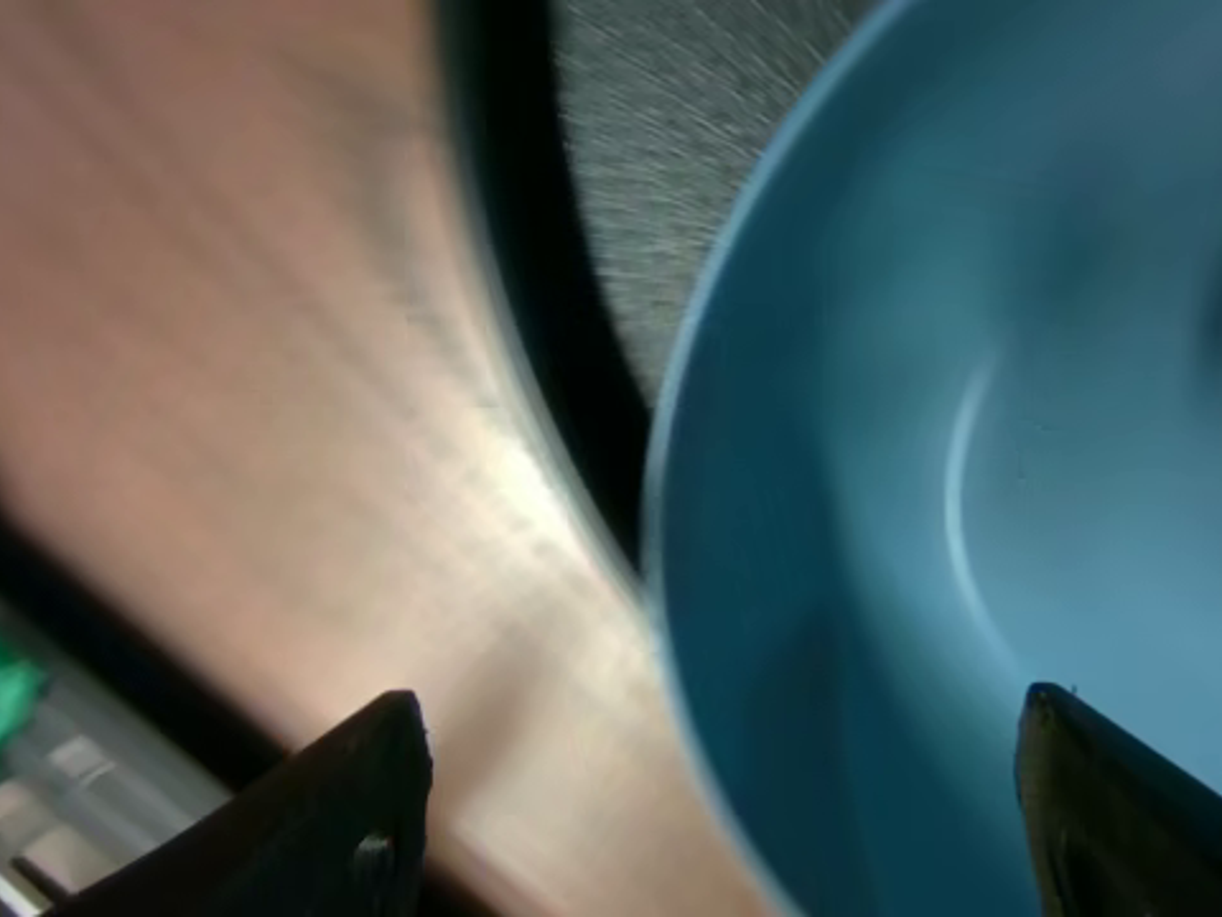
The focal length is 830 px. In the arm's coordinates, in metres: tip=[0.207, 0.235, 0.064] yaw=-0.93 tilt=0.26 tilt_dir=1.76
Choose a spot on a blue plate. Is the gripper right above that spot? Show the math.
Blue plate: at (1101, 441)
Going straight down, the gripper lands at: (801, 547)
Offset right in the picture ≈ 0.051 m
Offset up in the picture ≈ 0.021 m
Picture right, in the arm's axes = (cos(yaw), sin(yaw)) = (cos(-0.93), sin(-0.93)) = (0.598, -0.802)
Picture up, in the arm's axes = (-sin(yaw), cos(yaw)) = (0.802, 0.598)
Move = offset right × picture right + offset up × picture up = 0.051 × (0.598, -0.802) + 0.021 × (0.802, 0.598) = (0.047, -0.028) m
Target = tip + move = (0.207, 0.235) + (0.047, -0.028) = (0.254, 0.207) m
Length of the move = √(0.047² + (-0.028)²) = 0.055 m
Lined up (within 0.02 m)? 0.055 ≥ 0.02, so no
